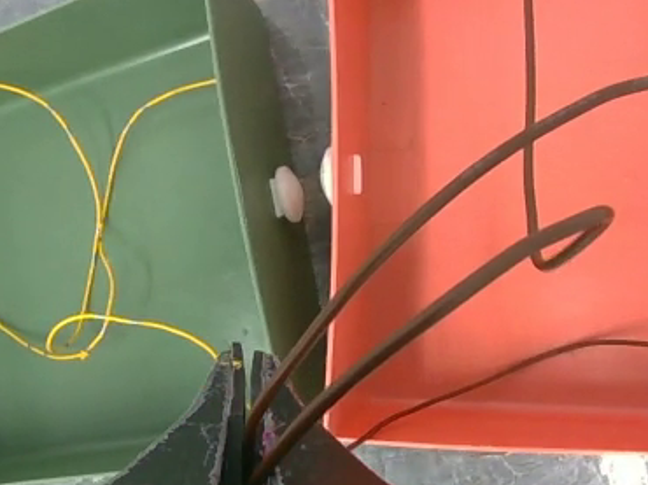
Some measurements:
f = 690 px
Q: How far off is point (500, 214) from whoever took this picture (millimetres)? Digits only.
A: 272
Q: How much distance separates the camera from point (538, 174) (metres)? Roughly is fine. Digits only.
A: 0.27
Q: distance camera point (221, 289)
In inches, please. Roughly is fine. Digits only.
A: 12
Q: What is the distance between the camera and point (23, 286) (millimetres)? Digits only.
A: 323
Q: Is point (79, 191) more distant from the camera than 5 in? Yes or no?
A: Yes.
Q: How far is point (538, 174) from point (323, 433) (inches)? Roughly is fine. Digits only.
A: 8
